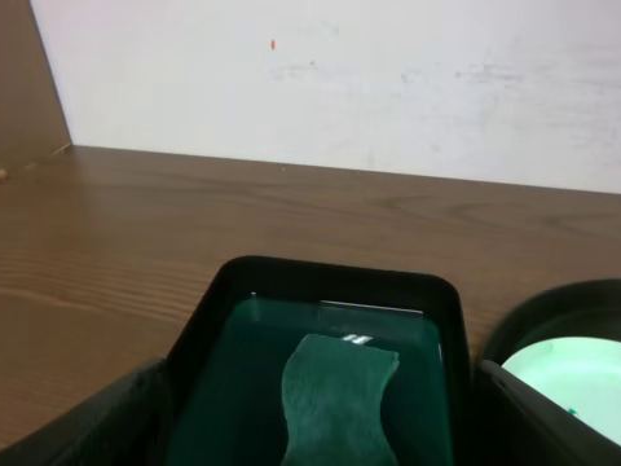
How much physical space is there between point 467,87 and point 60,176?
56.4 centimetres

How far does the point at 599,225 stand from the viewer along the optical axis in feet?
1.57

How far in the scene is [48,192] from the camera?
0.56 metres

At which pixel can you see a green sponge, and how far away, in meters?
(340, 401), 0.245 meters

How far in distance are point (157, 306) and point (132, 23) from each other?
0.41 m

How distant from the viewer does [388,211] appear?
0.51 meters

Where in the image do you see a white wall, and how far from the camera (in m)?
(422, 78), 0.521 m

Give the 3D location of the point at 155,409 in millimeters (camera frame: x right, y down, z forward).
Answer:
(-33, 38, 90)

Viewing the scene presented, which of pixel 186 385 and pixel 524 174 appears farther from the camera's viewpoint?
pixel 524 174

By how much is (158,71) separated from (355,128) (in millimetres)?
289

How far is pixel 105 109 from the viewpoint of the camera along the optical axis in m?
0.65

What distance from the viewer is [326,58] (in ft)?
1.75

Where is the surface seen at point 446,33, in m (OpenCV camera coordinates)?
(0.161, -0.236, 0.490)

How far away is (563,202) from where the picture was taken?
1.737 ft

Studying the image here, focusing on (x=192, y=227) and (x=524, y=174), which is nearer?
(x=192, y=227)

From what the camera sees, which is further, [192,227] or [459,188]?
[459,188]

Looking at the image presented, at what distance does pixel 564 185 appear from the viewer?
0.56 meters

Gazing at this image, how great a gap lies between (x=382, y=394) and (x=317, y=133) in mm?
411

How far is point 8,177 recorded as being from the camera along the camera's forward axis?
59.4cm
